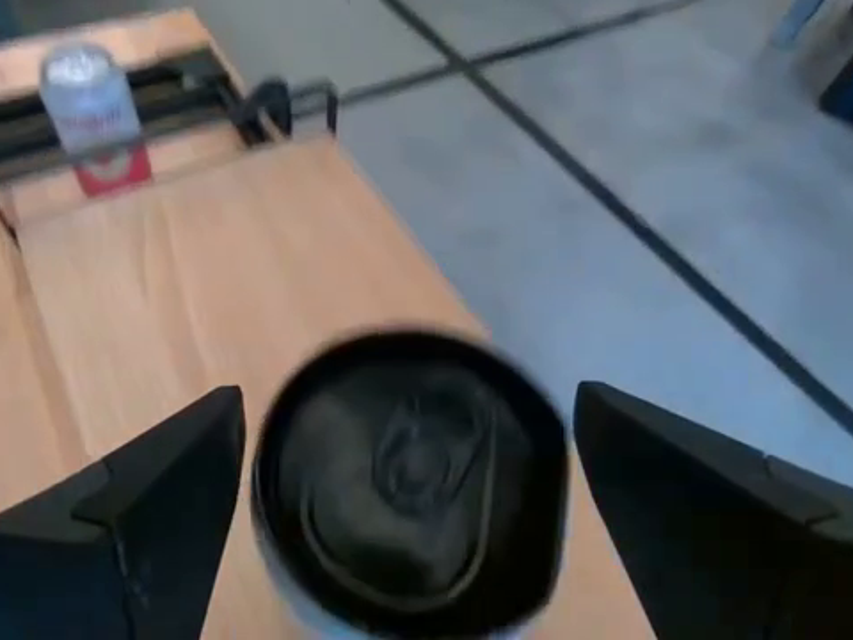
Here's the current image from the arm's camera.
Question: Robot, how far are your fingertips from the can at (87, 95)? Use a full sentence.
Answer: Measured from the fingertips, the can at (87, 95) is 0.430 m away.

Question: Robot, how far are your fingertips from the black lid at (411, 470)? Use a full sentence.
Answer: Measured from the fingertips, the black lid at (411, 470) is 0.016 m away.

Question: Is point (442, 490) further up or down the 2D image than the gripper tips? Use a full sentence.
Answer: In the 2D image, point (442, 490) appears further down.

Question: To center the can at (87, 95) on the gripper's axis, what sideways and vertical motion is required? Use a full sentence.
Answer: Aligning the claw with the can at (87, 95) in the gripper's frame takes 0.209 m to the left and 0.063 m up.

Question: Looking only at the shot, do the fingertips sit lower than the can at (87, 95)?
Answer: Yes.

